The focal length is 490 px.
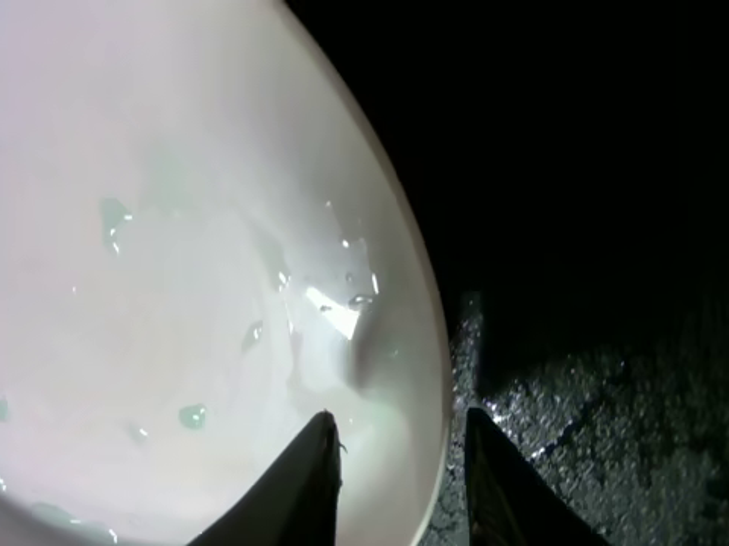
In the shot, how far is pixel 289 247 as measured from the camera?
0.100m

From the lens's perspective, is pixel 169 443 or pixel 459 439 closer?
pixel 459 439

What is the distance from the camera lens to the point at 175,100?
0.095 metres

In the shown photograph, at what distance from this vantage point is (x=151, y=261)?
0.111 metres

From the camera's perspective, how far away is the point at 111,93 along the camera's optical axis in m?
0.098

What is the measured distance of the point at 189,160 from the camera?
9.9 cm

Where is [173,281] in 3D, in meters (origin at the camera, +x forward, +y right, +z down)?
(0.111, -0.042, 0.002)

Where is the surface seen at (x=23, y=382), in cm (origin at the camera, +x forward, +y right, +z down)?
(13.7, -9.1, 3.0)

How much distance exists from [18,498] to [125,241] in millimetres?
102

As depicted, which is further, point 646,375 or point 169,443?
point 169,443

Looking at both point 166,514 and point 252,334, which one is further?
point 166,514

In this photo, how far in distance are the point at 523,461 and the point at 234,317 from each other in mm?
67

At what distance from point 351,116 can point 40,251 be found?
8.3 centimetres

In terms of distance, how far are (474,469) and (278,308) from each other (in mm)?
51

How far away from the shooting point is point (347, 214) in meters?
0.093

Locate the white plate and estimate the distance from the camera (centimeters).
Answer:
(140, 228), 10.9 centimeters

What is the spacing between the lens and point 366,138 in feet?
0.288

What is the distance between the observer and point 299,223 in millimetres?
97
